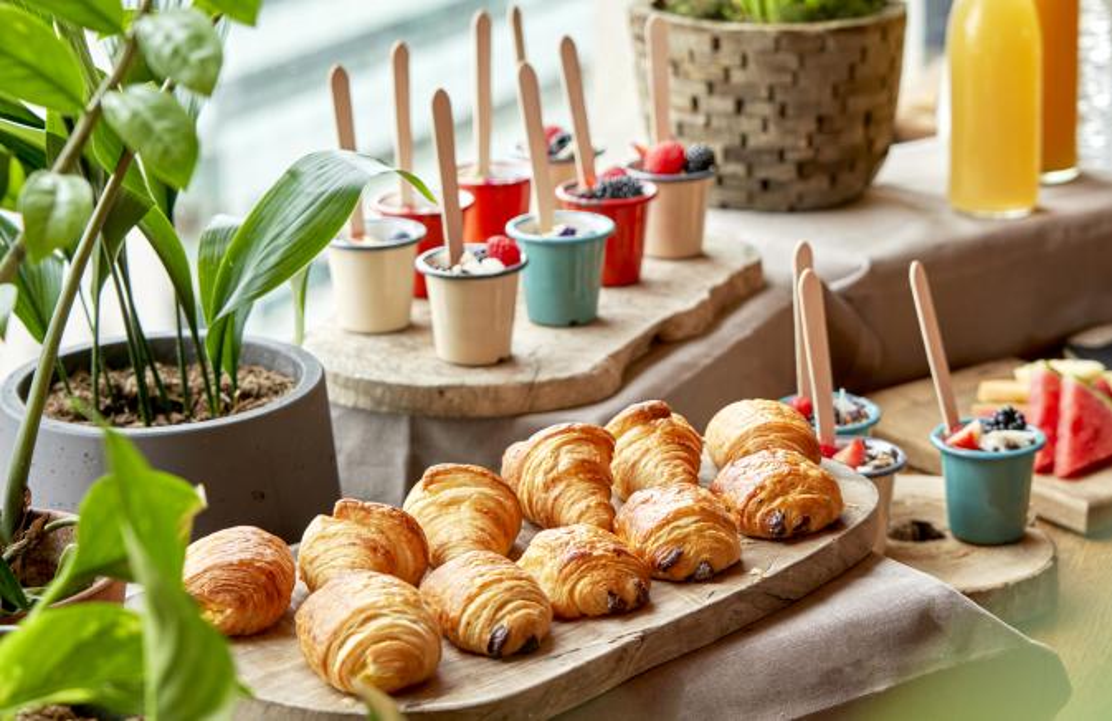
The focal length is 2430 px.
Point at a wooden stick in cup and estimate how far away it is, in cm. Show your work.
Position in the image: (448, 176)
Endpoints: (441, 88), (455, 263)
Size in the image = sqrt((455 - 441)^2 + (263 - 88)^2) = 176 px
Real size: about 10.6 cm
Distance = focal length * real size / size in the image = 2430 * 10.6 / 176 = 146.4 cm
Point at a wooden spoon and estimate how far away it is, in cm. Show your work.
Position in the image: (346, 133)
Endpoints: (337, 65), (359, 237)
Size in the image = sqrt((359 - 337)^2 + (237 - 65)^2) = 173 px
Real size: about 10.8 cm
Distance = focal length * real size / size in the image = 2430 * 10.8 / 173 = 151.7 cm
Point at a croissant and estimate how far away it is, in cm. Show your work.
Position in the image: (367, 634)
Endpoints: (294, 615), (438, 649)
Size in the image = sqrt((438 - 294)^2 + (649 - 615)^2) = 148 px
Real size: about 6.7 cm
Distance = focal length * real size / size in the image = 2430 * 6.7 / 148 = 110.0 cm
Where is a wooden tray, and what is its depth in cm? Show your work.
Position in the image: (541, 348)
Endpoints: (329, 397), (762, 285)
Size in the image = sqrt((762 - 329)^2 + (397 - 285)^2) = 447 px
Real size: about 28.1 cm
Distance = focal length * real size / size in the image = 2430 * 28.1 / 447 = 152.8 cm
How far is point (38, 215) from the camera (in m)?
0.94
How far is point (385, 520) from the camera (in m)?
1.18
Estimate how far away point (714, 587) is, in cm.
118.5
